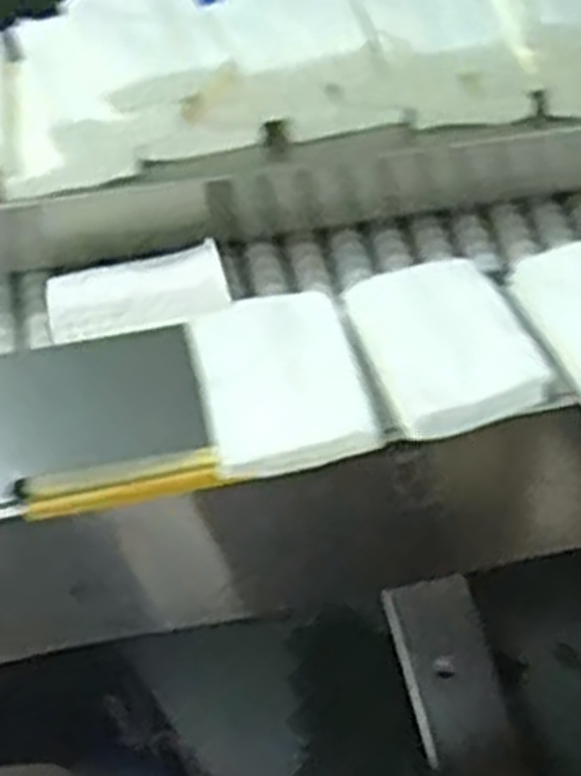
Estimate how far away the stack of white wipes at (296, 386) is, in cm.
52.2
